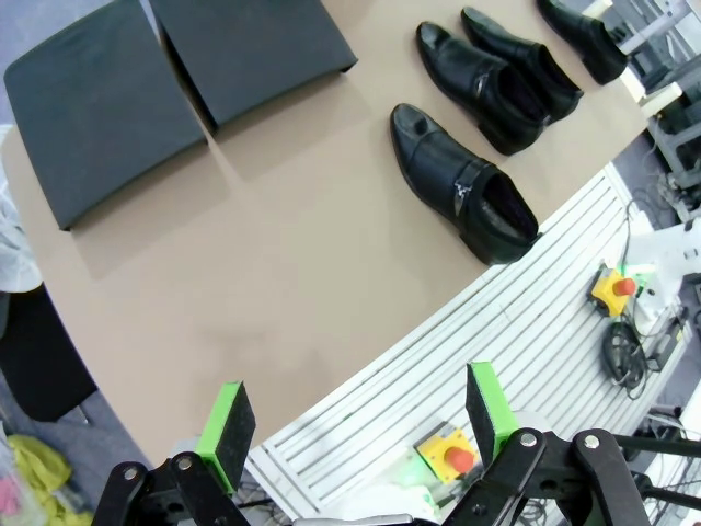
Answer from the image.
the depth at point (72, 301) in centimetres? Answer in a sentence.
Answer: The distance from the camera to point (72, 301) is 42.4 cm.
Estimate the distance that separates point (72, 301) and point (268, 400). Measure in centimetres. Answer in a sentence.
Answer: Going straight from point (72, 301) to point (268, 400) covers 28.9 cm.
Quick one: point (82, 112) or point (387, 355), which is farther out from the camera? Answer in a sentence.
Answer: Seen from the camera, of point (387, 355) and point (82, 112) the further one is point (387, 355).
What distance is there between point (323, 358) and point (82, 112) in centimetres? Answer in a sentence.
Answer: The estimated distance from point (82, 112) to point (323, 358) is 43.6 cm.
